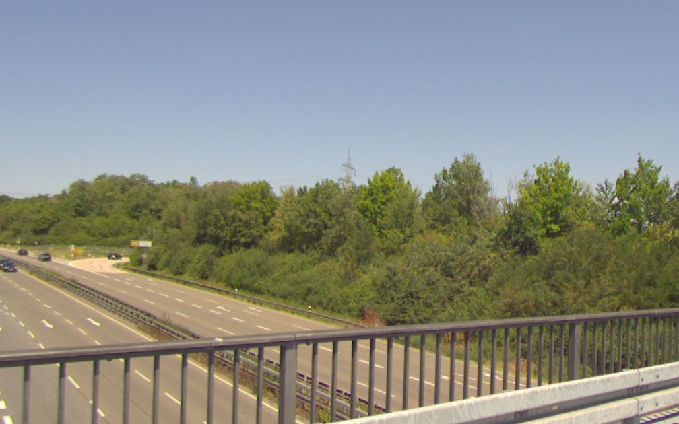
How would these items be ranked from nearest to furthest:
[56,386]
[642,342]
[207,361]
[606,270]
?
[642,342], [56,386], [207,361], [606,270]

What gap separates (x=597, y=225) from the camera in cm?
5868

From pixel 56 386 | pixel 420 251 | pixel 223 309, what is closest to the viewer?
pixel 56 386

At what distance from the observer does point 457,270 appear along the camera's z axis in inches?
2391

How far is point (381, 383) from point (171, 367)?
12954mm

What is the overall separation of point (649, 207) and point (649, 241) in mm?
9063

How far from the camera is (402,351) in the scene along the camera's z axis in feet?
167

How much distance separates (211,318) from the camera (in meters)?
65.3

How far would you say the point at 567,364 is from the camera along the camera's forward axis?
45820 mm

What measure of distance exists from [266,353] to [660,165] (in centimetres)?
3904

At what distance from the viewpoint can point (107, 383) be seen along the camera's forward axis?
3702 centimetres

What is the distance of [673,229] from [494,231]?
1672cm

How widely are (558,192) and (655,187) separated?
8.72 m

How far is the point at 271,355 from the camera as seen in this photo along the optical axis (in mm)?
47173

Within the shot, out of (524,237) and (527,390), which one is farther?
(524,237)

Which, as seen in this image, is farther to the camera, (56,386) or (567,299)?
(567,299)

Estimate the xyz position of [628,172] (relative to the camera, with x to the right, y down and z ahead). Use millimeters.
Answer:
(26720, -3598, 59716)

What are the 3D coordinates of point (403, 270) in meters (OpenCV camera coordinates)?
(6.73, 5.76, 68.18)

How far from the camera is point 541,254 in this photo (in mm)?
57982

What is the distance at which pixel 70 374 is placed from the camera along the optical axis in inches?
1546

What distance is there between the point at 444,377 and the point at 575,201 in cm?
2959

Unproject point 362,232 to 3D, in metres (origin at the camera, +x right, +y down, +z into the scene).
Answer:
(2.84, 2.26, 77.50)

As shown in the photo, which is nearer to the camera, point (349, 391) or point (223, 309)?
point (349, 391)
